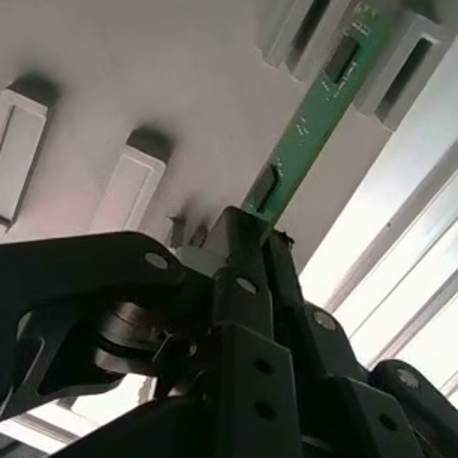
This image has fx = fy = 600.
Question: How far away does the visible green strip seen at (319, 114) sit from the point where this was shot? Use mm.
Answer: around 159 mm

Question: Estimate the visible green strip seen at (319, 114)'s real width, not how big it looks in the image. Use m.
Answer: around 0.011 m

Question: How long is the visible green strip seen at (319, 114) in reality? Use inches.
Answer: around 2.4 in

